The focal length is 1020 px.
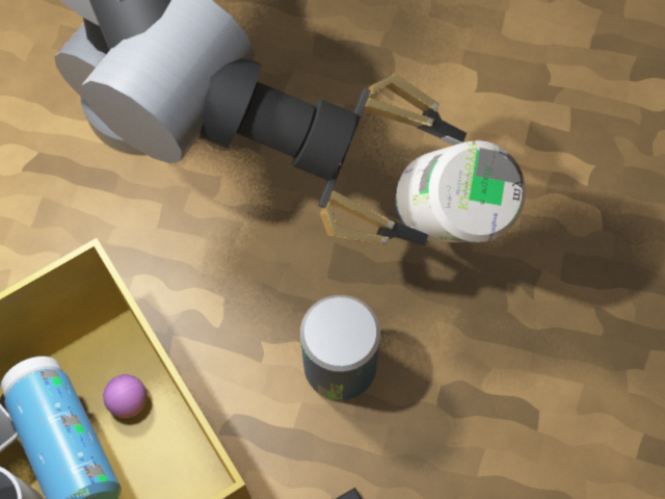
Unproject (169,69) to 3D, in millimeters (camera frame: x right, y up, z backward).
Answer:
(-133, 148, -830)

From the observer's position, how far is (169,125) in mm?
830

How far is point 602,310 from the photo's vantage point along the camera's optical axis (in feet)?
3.476

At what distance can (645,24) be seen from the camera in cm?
119.9

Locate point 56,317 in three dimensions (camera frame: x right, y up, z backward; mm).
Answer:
(-267, -66, -978)

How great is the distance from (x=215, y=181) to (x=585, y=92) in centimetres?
42.9

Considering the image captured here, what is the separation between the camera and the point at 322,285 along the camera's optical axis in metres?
1.072

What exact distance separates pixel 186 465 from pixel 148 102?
37.4cm

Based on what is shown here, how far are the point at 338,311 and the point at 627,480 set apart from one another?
1.070 ft

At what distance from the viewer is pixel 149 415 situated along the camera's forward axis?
3.329 ft

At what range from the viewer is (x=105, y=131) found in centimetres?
111.0

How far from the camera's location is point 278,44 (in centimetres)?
119.3

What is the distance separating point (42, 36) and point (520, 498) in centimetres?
75.1

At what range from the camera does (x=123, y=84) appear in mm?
819

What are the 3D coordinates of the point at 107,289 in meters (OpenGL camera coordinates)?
(-0.221, -0.039, -0.993)

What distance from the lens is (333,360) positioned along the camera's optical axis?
3.035ft
